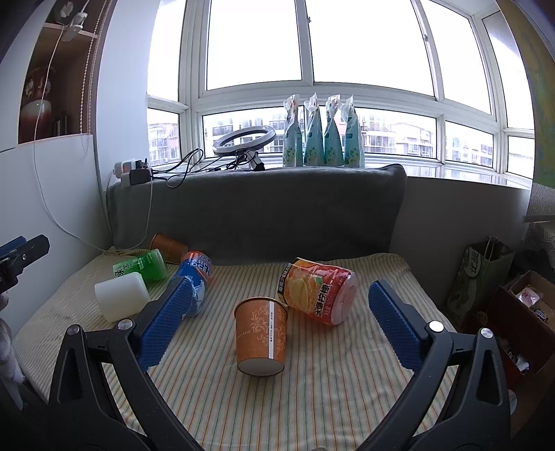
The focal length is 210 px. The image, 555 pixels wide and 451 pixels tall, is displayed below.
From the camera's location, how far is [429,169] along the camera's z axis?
1.10 metres

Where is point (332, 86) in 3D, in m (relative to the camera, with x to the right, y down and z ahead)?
(0.309, -0.760, 1.024)

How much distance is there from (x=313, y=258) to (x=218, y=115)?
3.596 feet

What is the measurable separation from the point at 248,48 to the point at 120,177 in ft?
3.55

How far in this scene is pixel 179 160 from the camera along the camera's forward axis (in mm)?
1158

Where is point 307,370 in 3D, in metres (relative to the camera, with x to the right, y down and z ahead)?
(0.034, 0.178, 0.204)

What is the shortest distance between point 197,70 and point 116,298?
1319 mm

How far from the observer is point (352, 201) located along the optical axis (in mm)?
449

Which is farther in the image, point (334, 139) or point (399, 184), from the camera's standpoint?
point (334, 139)

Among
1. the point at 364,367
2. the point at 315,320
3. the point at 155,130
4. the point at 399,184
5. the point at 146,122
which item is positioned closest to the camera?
the point at 364,367

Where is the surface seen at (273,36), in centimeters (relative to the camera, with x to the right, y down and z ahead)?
(-2.8, -111.4, 94.3)

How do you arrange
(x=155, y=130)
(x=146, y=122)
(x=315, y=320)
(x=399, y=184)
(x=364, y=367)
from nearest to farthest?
(x=364, y=367) < (x=315, y=320) < (x=399, y=184) < (x=146, y=122) < (x=155, y=130)

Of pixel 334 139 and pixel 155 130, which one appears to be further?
pixel 155 130

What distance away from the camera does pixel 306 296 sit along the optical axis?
266 millimetres

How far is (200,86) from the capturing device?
3.473ft

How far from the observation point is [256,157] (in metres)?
0.53

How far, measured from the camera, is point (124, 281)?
10.94 inches

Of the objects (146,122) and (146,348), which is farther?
(146,122)

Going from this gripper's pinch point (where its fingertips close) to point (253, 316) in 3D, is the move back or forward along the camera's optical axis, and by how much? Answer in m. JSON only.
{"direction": "forward", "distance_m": 0.099}

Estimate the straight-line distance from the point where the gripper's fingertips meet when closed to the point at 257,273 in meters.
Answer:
0.30

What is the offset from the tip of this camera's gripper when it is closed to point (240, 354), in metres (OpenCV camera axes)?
(-0.041, 0.108, 0.063)

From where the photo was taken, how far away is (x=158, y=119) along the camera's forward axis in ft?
2.98

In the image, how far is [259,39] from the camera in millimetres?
956

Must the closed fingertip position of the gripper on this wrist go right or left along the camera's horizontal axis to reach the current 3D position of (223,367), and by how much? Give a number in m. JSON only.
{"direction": "left", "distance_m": 0.068}

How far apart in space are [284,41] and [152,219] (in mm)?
1222

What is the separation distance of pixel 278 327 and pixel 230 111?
122.4cm

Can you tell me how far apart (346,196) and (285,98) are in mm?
886
